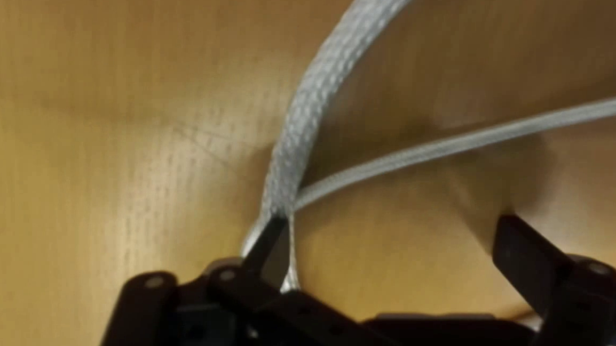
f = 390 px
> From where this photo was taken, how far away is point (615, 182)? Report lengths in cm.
14.5 cm
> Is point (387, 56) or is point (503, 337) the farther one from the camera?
Point (387, 56)
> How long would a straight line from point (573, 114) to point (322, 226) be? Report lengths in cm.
10.1 cm
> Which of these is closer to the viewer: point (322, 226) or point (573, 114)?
Point (573, 114)
